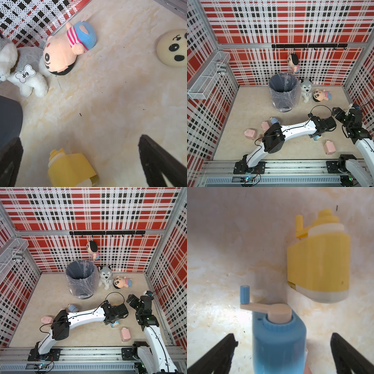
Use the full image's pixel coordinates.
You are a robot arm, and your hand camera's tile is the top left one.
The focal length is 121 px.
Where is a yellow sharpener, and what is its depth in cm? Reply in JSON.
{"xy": [71, 167], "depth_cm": 21.4}
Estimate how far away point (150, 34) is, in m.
0.299
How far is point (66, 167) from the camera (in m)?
0.211
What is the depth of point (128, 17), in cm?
35.5
